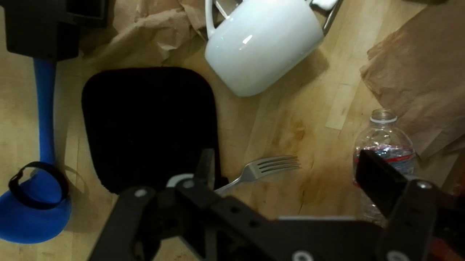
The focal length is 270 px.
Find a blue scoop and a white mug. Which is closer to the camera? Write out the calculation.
Blue scoop: at (31, 225), depth ≈ 33.6 cm
White mug: at (270, 33), depth ≈ 23.0 cm
Compare the depths: 23.0 < 33.6
Closer: white mug
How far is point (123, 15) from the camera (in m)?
0.288
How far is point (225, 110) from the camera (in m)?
0.337
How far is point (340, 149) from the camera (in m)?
0.365
